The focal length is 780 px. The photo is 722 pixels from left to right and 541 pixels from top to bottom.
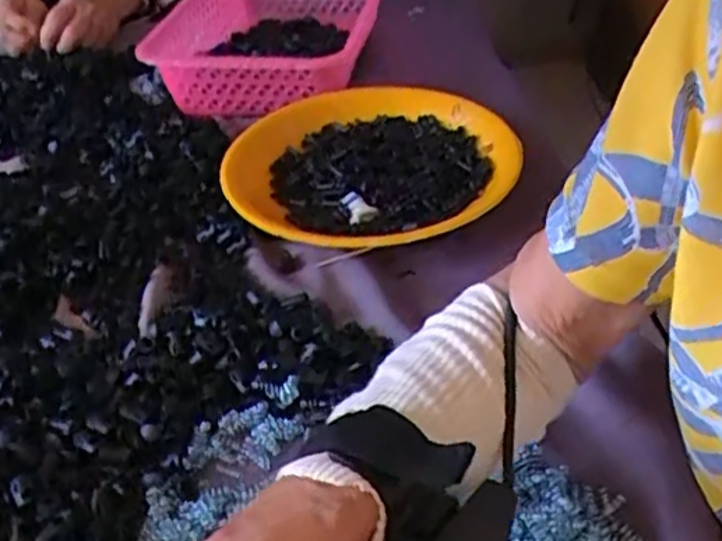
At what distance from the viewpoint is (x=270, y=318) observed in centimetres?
53.4

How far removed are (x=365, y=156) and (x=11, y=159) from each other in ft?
1.162

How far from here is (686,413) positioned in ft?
1.174

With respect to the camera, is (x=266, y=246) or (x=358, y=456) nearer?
(x=358, y=456)

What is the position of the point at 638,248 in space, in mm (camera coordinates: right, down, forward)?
(111, -9, 310)

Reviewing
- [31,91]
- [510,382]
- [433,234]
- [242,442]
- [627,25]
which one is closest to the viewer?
[510,382]

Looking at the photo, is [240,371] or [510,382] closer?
[510,382]

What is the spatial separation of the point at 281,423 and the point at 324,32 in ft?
2.016

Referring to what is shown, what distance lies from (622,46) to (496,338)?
1.337 m

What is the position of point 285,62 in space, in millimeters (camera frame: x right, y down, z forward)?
(-69, -191, 716)

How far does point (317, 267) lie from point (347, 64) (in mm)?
272

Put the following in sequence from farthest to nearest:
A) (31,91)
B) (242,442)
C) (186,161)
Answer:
(31,91) > (186,161) > (242,442)

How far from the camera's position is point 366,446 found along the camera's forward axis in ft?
0.997

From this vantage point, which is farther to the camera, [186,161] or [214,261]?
[186,161]

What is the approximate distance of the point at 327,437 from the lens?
312mm

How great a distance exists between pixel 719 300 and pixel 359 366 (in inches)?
9.80

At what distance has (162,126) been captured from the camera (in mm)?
746

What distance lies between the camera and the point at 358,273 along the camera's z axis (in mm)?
582

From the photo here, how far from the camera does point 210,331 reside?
519mm

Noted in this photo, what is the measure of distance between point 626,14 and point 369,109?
1.010 meters

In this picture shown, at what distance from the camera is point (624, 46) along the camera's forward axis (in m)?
1.553

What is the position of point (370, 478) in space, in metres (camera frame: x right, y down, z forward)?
(0.004, 0.079, 0.292)

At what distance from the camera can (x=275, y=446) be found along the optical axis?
1.551 feet
